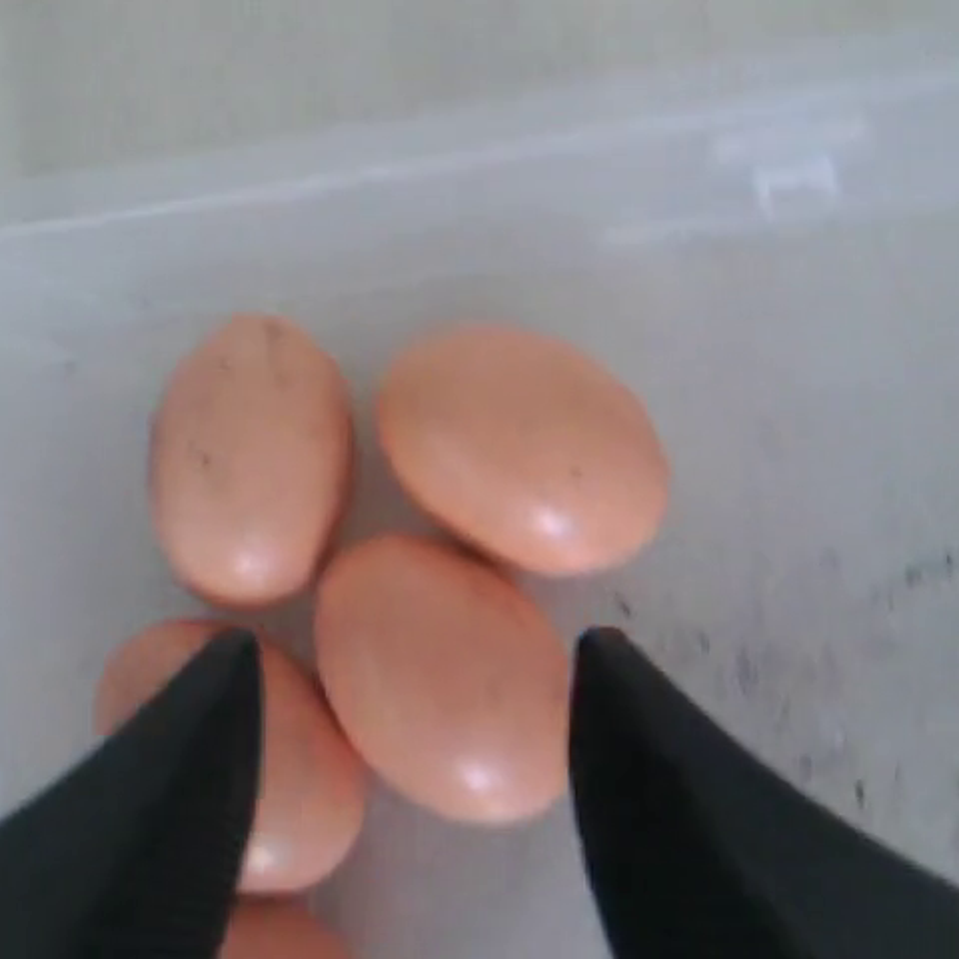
(1) How far forward, along the gripper's axis, is the box located at x=386, y=202 from the tips of the jaws in mm?
Solution: 121mm.
(2) Aligning with the box located at x=386, y=202. Lateral correction? Vertical correction in mm?
Solution: 6mm left; 44mm up.
